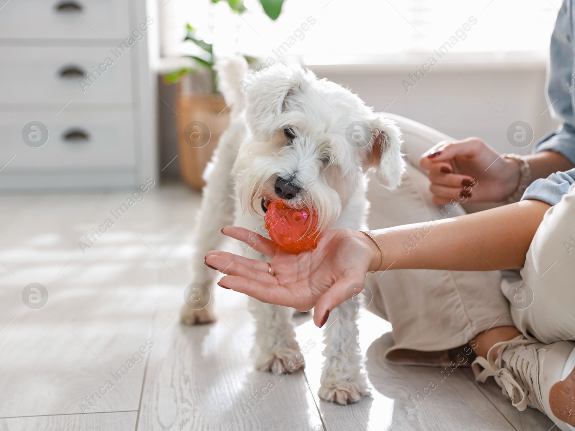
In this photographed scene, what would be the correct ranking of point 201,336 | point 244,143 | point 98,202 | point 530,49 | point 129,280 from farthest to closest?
point 530,49
point 98,202
point 129,280
point 201,336
point 244,143

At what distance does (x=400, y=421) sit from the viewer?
99 centimetres

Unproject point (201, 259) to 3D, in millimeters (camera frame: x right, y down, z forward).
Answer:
(-254, 131, 1480)

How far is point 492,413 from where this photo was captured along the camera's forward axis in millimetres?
1016

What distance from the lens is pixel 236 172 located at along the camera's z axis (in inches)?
43.1

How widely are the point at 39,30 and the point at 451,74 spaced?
2.69m

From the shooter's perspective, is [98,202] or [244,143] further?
[98,202]

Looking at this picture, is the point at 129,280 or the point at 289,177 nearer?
the point at 289,177

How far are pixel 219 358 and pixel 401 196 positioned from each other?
631 mm

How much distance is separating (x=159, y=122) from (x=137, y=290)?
7.27 ft

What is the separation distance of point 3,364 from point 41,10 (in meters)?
2.41

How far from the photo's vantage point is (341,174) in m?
1.03

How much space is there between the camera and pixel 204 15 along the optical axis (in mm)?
3359

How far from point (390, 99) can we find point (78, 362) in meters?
2.91

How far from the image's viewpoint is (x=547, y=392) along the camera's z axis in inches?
35.8

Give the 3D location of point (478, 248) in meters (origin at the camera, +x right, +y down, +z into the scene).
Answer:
(0.37, 0.06, 0.99)

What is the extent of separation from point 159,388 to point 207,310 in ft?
1.25

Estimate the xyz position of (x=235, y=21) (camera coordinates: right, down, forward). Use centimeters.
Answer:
(-34, -128, 330)

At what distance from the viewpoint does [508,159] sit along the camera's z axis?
135 cm

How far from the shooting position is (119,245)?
212cm

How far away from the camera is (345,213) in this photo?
3.61ft

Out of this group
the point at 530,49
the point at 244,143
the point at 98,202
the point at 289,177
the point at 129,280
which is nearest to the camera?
the point at 289,177

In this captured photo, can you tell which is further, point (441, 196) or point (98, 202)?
point (98, 202)
